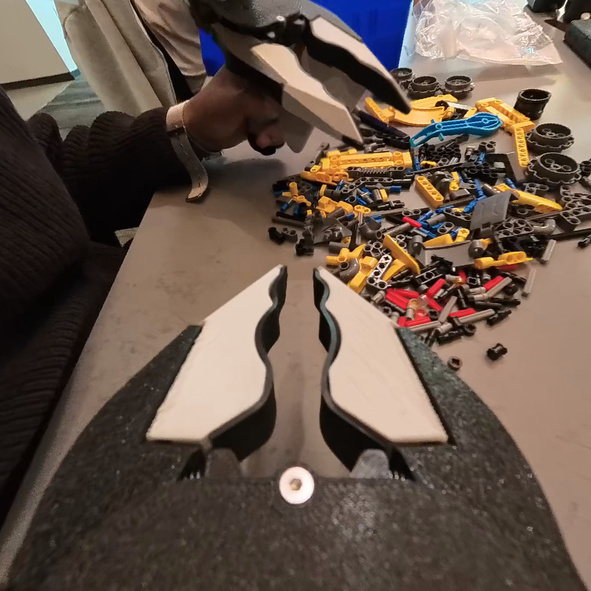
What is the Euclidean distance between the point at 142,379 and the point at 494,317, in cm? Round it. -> about 20 centimetres
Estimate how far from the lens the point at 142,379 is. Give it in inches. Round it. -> about 3 inches
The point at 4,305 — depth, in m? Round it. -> about 0.18 metres
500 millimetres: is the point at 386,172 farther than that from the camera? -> no
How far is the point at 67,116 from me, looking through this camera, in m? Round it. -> about 2.61 metres
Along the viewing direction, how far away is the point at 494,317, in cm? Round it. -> about 18 centimetres
